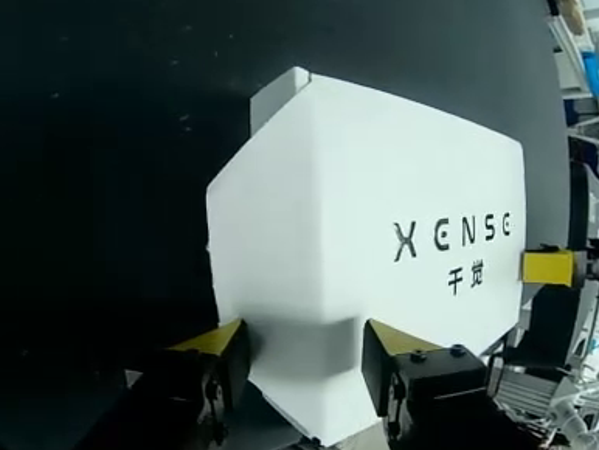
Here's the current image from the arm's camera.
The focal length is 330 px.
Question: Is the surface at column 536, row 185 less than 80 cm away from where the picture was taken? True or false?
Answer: true

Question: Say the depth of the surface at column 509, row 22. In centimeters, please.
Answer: 31.7 cm

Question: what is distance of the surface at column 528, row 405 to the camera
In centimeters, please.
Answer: 129.5 cm

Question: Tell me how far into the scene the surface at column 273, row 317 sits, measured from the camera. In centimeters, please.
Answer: 11.8 cm

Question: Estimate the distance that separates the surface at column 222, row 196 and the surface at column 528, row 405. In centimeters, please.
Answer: 204.4 cm

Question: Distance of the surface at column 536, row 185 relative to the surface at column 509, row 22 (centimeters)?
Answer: 23.1 cm

